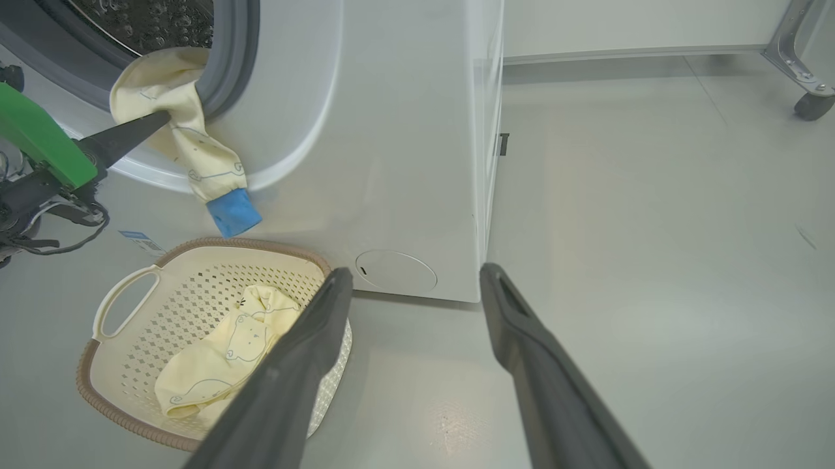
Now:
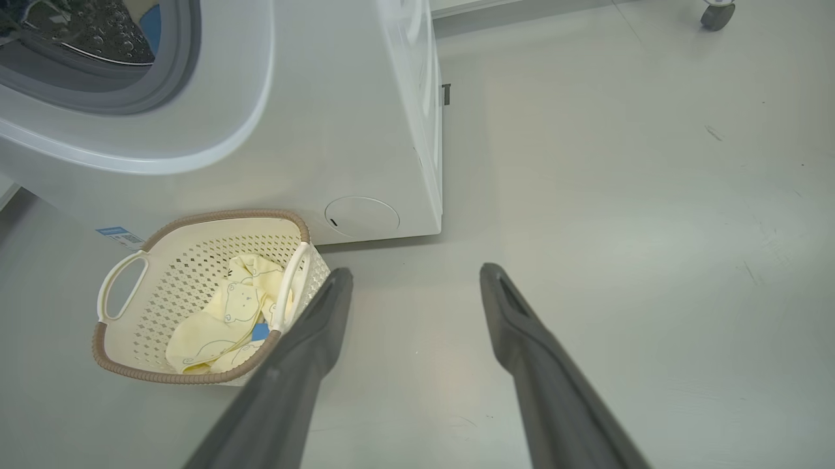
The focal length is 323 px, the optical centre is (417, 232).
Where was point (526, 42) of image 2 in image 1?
[595, 101]
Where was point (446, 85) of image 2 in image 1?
[504, 134]
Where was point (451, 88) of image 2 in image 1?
[509, 139]
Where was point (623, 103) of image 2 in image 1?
[702, 185]
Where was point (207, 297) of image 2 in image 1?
[215, 321]
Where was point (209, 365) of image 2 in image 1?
[198, 408]
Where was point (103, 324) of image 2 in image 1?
[95, 342]
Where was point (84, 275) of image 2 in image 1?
[100, 268]
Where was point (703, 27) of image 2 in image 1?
[795, 115]
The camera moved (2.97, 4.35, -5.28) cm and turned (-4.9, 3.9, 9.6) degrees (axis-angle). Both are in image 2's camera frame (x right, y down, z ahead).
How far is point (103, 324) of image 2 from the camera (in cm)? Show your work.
In image 1: (95, 342)
Lens distortion: too large to triangulate
Depth by eye ≈ 40.7 cm
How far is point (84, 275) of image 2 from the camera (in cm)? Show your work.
In image 1: (100, 268)
Lens distortion: too large to triangulate
Depth by eye ≈ 66.6 cm
